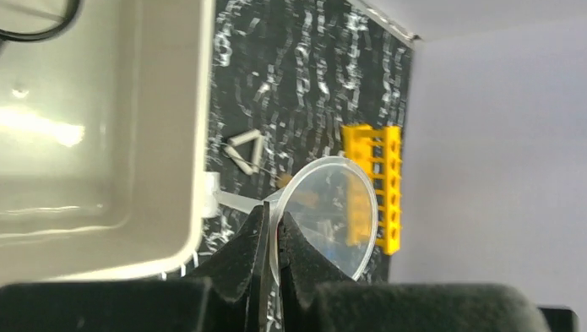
<question>What's the camera's distance to point (51, 144)?</question>
<answer>33.8cm.</answer>
<question>What's the depth to point (513, 230)?</question>
<answer>74.0cm.</answer>
<question>closer one? point (279, 213) / point (487, 133)</question>
<answer>Point (279, 213).</answer>
<question>Guess how far point (174, 65) is from the lens.</question>
<answer>31.3cm.</answer>
<question>Not the pixel distance, the real one: how far is point (279, 213) from point (487, 133)?</question>
<answer>78.6cm.</answer>
<question>Depth estimate for point (436, 237), please.</question>
<answer>83.5cm.</answer>
